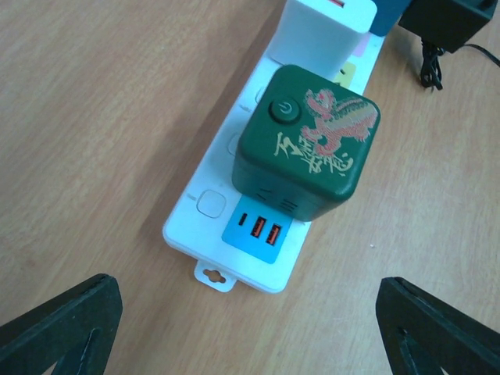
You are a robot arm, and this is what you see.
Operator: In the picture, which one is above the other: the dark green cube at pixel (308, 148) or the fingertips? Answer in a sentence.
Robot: In the picture, the dark green cube at pixel (308, 148) is above the fingertips.
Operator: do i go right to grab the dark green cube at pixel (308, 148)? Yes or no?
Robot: yes
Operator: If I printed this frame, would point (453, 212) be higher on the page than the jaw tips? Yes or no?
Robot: Yes.
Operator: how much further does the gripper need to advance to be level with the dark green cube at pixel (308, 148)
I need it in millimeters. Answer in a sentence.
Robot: To be level with the dark green cube at pixel (308, 148), the gripper must still advance 58 mm.
